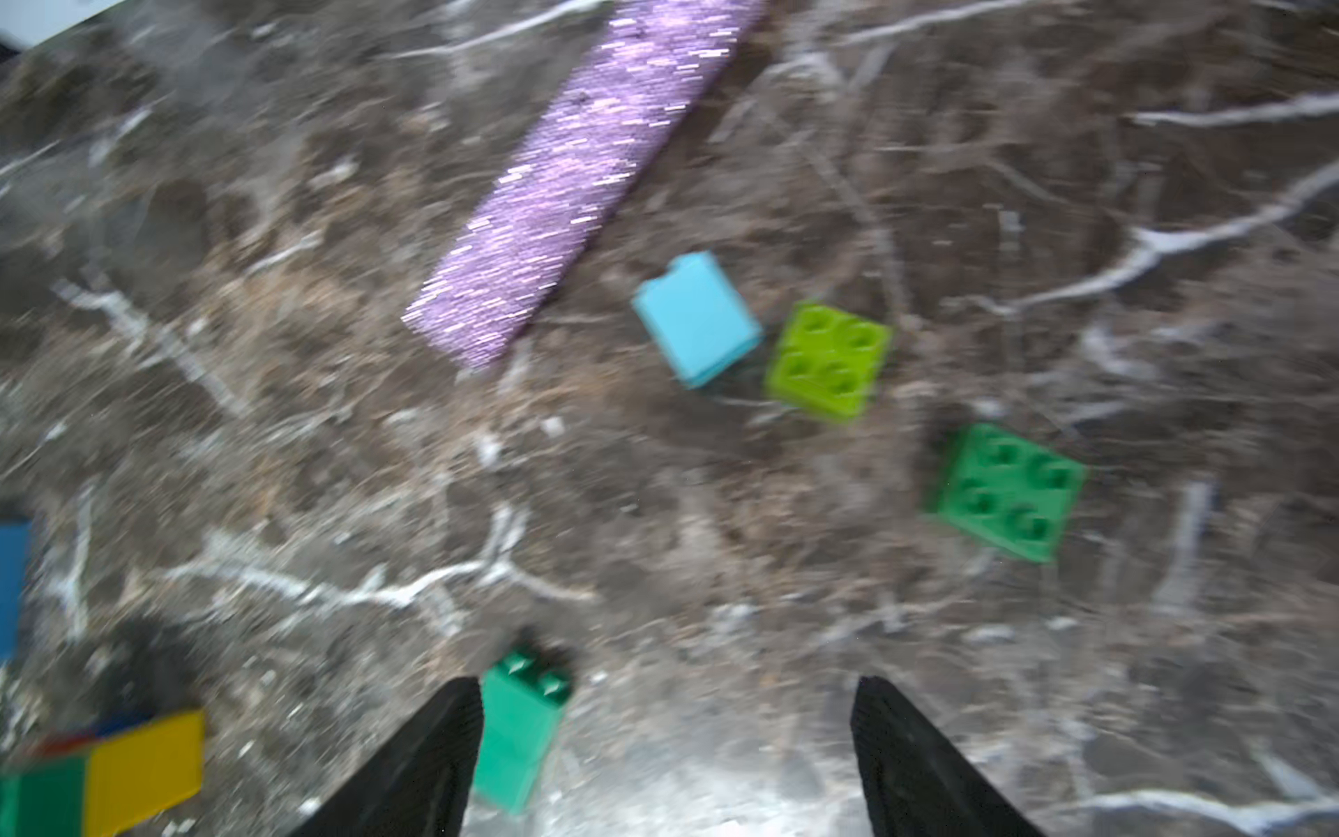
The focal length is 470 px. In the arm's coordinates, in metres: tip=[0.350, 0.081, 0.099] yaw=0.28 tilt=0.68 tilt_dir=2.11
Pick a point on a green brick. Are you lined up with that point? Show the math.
Green brick: pixel (523, 732)
Going straight down, the gripper lands at: (711, 619)
Gap right in the image ≈ -0.068 m
Gap up in the image ≈ -0.037 m
Image right, in the arm's axes = (cos(yaw), sin(yaw)) = (cos(0.28), sin(0.28)) = (0.961, 0.276)
Image up, in the arm's axes = (-sin(yaw), cos(yaw)) = (-0.276, 0.961)
Move = gap right × image right + gap up × image up = -0.068 × (0.961, 0.276) + (-0.037) × (-0.276, 0.961) = (-0.055, -0.054) m
Goal = tip + move = (0.350, 0.081) + (-0.055, -0.054) = (0.295, 0.027) m
Distance to move = √((-0.055)² + (-0.054)²) = 0.077 m
Lined up (within 0.02 m)? 0.077 ≥ 0.02, so no
